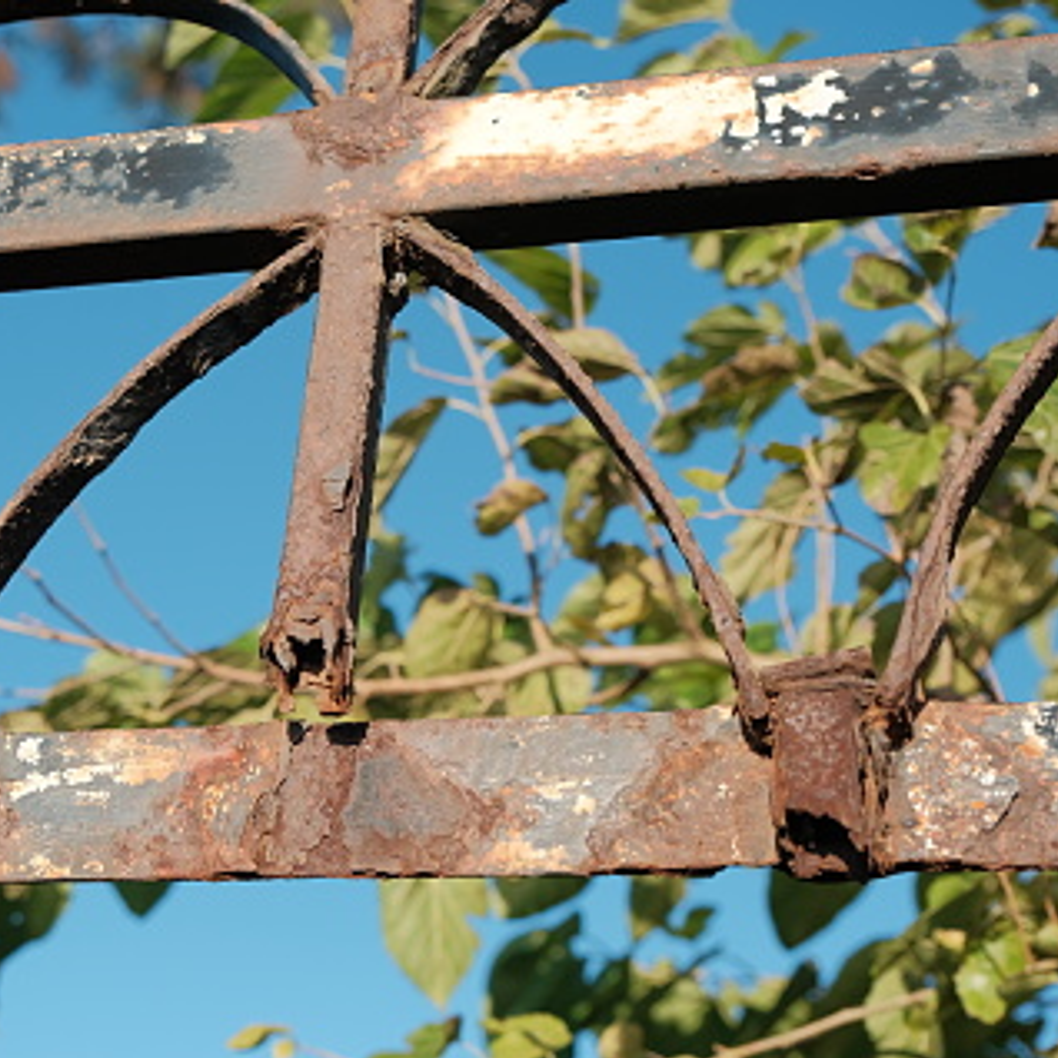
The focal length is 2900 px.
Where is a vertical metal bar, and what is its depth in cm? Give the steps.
Position in the image: (334, 474)
Opposite edges: (321, 710), (364, 221)
Apparent span = √((364 − 321)² + (710 − 221)²) = 491 px
Actual span ≈ 10.4 cm
Distance from the camera = focal length × actual span ÷ apparent span = 2900 × 10.4 ÷ 491 = 61.4 cm
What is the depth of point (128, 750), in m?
0.615
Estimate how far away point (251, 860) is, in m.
0.592
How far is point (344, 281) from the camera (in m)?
0.652
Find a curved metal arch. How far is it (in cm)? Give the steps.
Position in the image: (607, 427)
Opposite edges: (420, 221), (766, 726)
Apparent span = √((766 − 420)² + (726 − 221)²) = 612 px
Actual span ≈ 13.4 cm
Distance from the camera = focal length × actual span ÷ apparent span = 2900 × 13.4 ÷ 612 = 63.5 cm
